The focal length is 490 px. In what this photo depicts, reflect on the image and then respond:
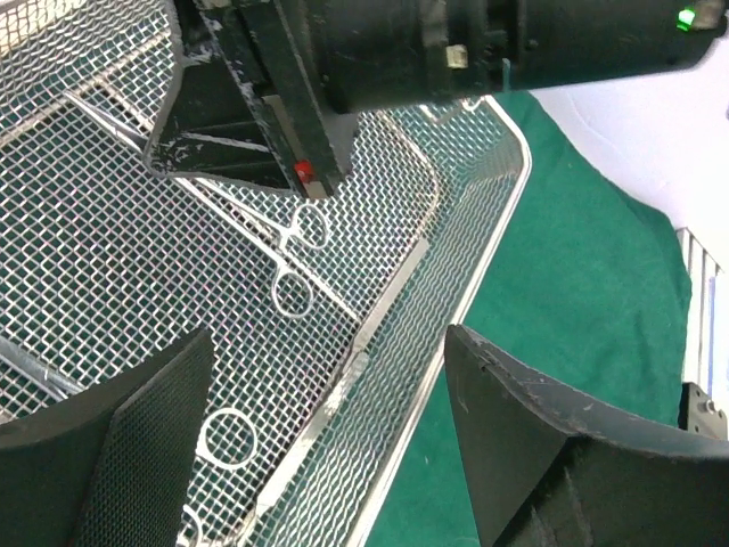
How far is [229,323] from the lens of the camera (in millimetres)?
262

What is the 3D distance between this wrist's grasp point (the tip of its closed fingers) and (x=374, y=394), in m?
0.136

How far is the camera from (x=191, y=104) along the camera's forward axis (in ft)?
0.589

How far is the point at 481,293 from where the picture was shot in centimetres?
38.9

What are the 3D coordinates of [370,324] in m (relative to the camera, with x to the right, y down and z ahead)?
(0.003, 0.032, 0.314)

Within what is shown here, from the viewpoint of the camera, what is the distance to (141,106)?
269mm

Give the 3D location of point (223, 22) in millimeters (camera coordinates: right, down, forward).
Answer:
(-38, -68, 129)

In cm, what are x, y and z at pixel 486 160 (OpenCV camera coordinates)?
(9.2, -8.6, 38.0)

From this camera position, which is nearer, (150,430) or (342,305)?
(150,430)

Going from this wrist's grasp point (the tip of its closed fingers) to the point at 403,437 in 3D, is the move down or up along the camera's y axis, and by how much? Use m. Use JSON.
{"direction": "down", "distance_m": 0.056}

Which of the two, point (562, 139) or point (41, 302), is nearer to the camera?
point (41, 302)

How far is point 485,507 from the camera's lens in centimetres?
11.2

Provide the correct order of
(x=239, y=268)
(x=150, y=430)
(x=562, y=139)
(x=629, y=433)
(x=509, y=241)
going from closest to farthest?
(x=629, y=433)
(x=150, y=430)
(x=239, y=268)
(x=509, y=241)
(x=562, y=139)

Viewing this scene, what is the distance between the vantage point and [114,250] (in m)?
0.238

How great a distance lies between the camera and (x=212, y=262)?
0.266 m

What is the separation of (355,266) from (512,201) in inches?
4.40

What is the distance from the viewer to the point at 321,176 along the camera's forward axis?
17.2 cm

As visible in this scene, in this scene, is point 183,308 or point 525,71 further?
point 183,308

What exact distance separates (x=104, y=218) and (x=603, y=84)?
528 millimetres

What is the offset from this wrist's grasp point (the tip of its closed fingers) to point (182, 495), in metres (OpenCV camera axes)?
(-0.033, 0.035, -0.033)

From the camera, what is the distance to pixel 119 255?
240 mm

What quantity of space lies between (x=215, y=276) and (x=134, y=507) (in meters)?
0.188

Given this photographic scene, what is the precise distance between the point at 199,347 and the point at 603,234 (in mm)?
493

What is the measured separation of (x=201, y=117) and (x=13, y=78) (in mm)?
125

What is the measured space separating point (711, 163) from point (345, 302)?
1.638 feet

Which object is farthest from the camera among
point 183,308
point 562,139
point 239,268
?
point 562,139

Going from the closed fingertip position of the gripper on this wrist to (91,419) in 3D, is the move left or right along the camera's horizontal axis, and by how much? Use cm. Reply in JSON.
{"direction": "left", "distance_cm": 3.2}
